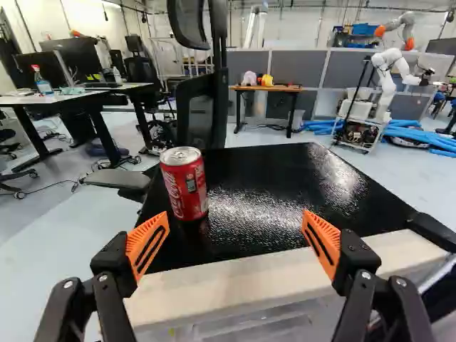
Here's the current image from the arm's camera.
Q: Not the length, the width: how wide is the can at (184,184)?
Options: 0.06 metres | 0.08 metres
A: 0.06 metres
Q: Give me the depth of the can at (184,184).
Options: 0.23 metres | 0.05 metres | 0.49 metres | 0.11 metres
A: 0.23 metres
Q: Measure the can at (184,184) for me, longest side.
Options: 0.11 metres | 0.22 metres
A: 0.11 metres
